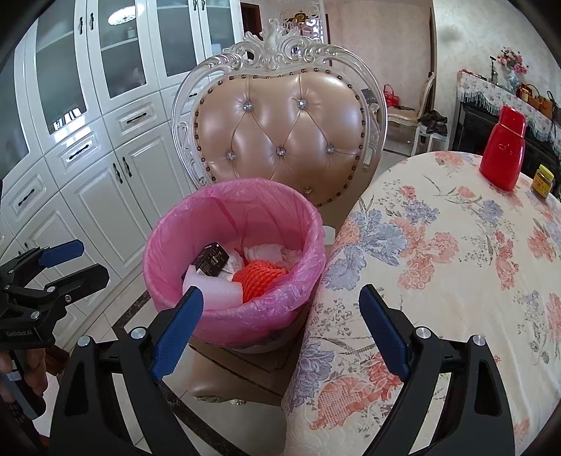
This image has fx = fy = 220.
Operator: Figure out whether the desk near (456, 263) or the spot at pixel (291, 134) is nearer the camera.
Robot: The desk near (456, 263).
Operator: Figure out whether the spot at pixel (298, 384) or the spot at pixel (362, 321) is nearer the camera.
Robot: The spot at pixel (298, 384).
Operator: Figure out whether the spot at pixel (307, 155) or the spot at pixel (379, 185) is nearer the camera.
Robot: The spot at pixel (379, 185).
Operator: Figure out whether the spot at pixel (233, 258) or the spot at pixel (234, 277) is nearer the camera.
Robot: The spot at pixel (234, 277).
